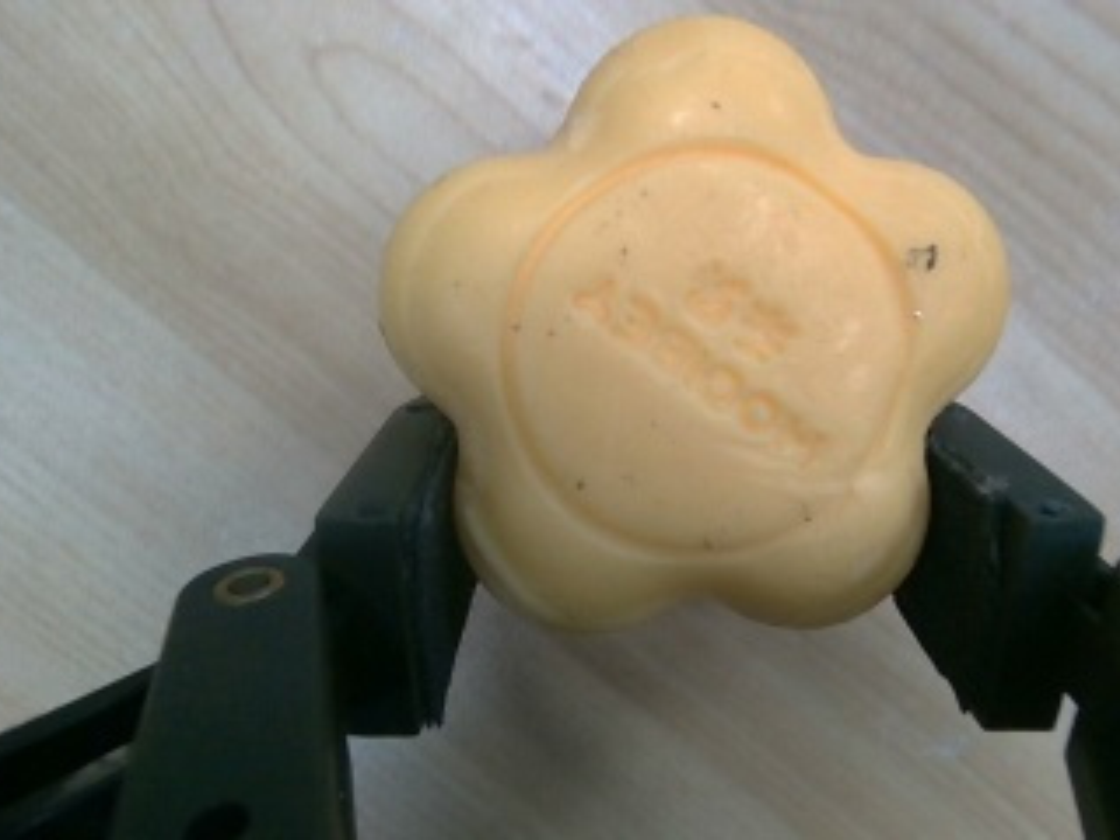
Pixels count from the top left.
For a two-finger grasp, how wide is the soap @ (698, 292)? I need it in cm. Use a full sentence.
The soap @ (698, 292) is approximately 5.9 cm in width.
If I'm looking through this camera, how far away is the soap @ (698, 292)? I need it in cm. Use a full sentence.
In this image, the depth of the soap @ (698, 292) is roughly 6.6 cm.
